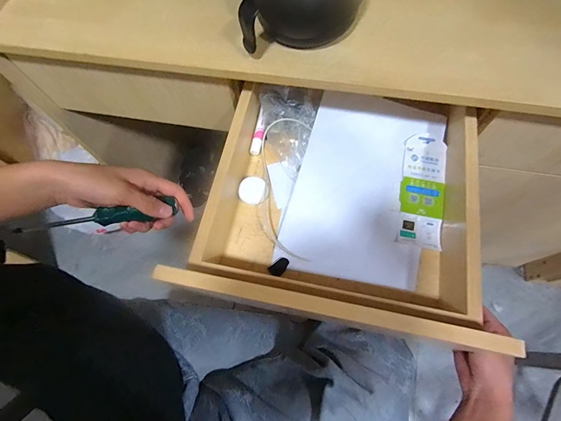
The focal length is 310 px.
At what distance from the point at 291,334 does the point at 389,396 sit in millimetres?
168

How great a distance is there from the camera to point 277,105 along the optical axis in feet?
1.63

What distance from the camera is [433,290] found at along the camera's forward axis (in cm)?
43.7

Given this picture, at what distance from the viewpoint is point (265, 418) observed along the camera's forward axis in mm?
390

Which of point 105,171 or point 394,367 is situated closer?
point 105,171

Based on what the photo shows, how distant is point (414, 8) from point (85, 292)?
0.58 metres

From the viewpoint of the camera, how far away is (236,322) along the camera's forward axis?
49.2 centimetres

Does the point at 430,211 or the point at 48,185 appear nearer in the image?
the point at 48,185

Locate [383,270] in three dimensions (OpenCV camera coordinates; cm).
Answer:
(15.0, 8.7, 44.6)

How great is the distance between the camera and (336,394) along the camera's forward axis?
1.202 ft

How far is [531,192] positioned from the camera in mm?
571

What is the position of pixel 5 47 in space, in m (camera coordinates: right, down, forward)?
(-0.417, -0.248, 0.465)

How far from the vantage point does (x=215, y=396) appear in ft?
1.45

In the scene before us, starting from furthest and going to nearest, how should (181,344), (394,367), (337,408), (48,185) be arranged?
(181,344) → (394,367) → (337,408) → (48,185)

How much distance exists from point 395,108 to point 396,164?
0.10 meters

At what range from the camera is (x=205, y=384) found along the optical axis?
460 mm

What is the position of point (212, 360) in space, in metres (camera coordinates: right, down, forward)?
(-0.104, 0.229, 0.467)

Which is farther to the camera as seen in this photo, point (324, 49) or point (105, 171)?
point (324, 49)

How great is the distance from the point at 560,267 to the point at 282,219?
88.1 centimetres

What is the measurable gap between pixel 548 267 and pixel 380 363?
82.4 cm

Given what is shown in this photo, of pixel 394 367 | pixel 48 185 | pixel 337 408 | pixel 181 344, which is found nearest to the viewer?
pixel 48 185

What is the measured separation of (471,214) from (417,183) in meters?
0.10

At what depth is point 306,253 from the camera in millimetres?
465
